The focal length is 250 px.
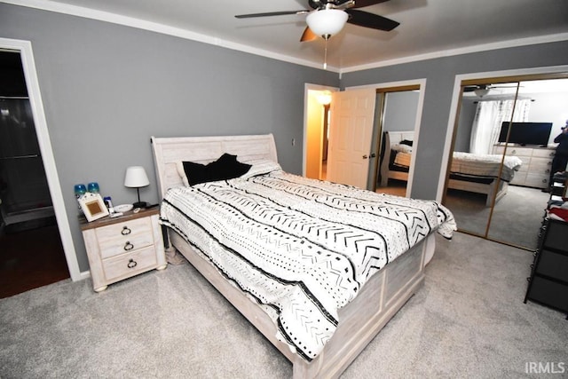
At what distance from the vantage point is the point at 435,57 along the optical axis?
3.46m

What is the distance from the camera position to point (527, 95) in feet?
9.55

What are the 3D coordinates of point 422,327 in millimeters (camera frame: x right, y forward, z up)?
(1076, 1903, -1065)

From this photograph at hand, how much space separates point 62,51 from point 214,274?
2.35 m

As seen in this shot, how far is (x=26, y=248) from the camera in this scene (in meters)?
3.08

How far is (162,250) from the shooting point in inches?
103

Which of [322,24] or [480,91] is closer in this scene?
[322,24]

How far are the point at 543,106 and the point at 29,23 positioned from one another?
515 centimetres

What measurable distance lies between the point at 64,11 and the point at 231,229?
2.37m

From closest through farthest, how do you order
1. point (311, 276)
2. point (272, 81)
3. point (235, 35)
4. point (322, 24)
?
point (311, 276)
point (322, 24)
point (235, 35)
point (272, 81)

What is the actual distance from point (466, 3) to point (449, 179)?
2.37m

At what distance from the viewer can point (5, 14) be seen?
75.3 inches

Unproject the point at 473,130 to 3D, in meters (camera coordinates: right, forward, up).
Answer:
(2.59, 3.36, 0.80)

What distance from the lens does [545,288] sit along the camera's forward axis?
6.72ft

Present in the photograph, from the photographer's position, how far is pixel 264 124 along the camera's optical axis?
371 cm

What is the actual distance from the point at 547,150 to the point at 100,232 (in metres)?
4.90

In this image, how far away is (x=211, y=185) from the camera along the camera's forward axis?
2725 mm

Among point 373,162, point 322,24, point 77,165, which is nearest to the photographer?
point 322,24

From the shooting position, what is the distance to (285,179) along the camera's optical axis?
3.13 metres

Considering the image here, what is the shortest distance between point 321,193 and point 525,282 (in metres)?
2.21

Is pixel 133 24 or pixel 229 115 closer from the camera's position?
pixel 133 24

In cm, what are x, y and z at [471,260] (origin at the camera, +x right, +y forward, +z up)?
(219, 286, -83)

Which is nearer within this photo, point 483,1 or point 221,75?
point 483,1
